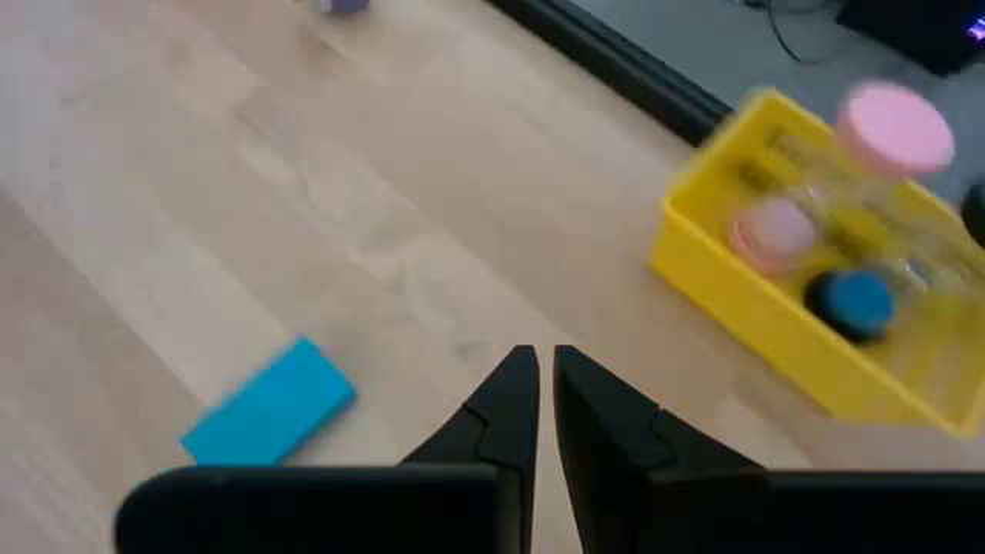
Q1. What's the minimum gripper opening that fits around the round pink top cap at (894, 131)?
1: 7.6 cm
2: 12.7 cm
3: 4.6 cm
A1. 3

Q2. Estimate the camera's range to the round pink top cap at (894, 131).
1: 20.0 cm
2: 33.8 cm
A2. 1

